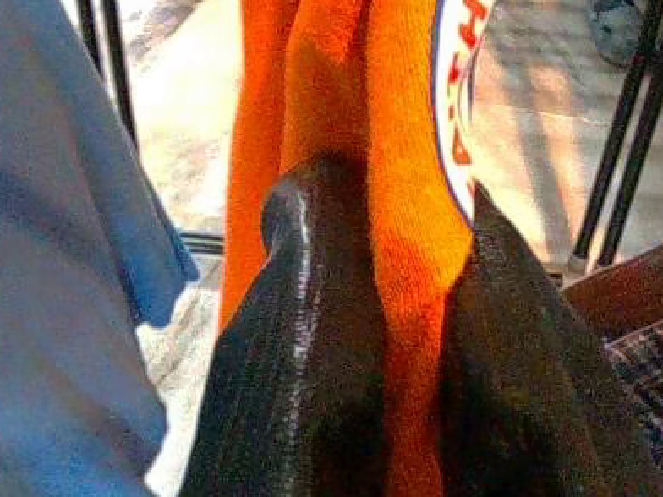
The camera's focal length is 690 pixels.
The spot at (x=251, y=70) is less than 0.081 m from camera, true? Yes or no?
No
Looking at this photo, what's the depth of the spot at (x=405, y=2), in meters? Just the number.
0.063
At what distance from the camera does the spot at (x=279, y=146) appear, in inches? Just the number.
4.1
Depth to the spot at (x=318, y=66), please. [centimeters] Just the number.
7.4
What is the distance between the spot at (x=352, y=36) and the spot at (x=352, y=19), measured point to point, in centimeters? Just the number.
0.2
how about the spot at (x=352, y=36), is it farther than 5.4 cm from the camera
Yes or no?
Yes
